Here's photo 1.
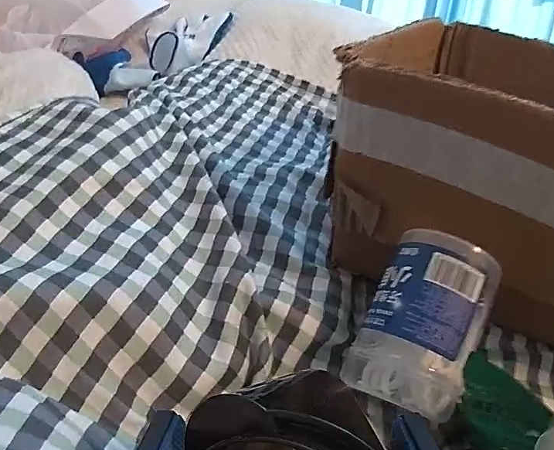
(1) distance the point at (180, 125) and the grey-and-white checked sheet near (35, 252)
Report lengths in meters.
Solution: 0.202
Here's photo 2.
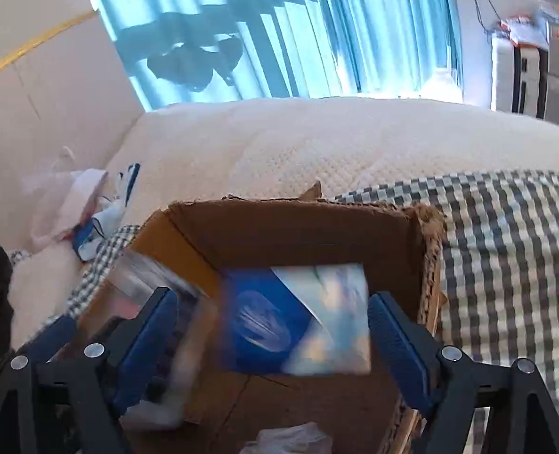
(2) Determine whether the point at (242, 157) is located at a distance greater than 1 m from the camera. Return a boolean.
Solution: False
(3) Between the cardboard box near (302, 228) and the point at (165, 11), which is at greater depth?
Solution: point at (165, 11)
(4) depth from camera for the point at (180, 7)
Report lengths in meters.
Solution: 0.857
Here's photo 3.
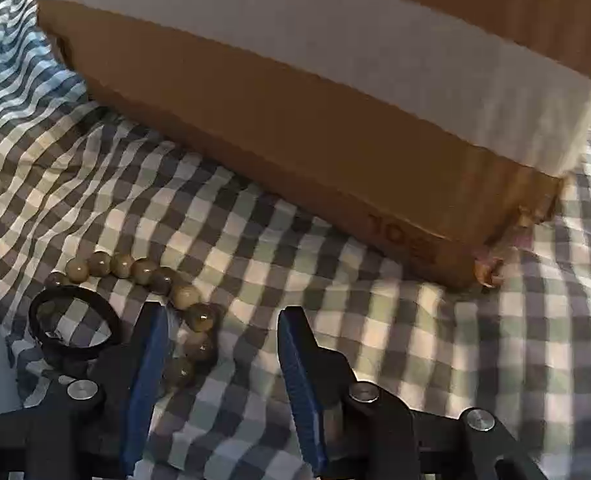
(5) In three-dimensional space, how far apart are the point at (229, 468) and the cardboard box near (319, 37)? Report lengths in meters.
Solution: 0.135
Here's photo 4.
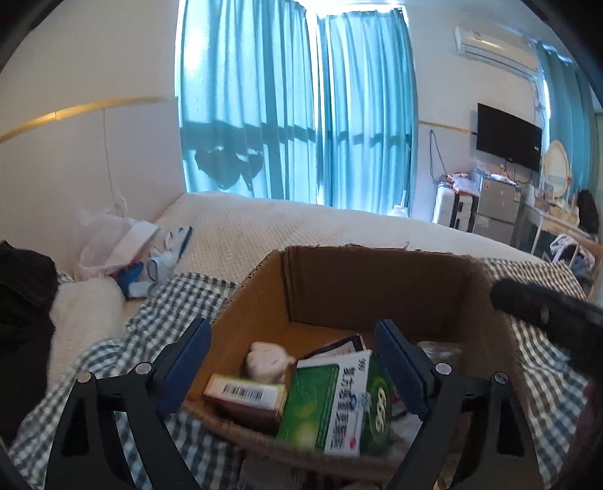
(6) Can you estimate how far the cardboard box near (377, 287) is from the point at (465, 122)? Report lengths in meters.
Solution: 2.095
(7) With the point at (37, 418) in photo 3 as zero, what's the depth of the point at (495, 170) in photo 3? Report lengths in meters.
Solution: 0.041
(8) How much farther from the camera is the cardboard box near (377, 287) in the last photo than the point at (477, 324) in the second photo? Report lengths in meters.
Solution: 0.073
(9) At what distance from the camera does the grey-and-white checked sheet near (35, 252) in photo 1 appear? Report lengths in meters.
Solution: 0.212
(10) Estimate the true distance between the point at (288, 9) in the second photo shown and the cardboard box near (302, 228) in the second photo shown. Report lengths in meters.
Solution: 1.740
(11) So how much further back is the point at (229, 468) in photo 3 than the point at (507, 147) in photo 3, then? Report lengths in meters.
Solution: 0.024
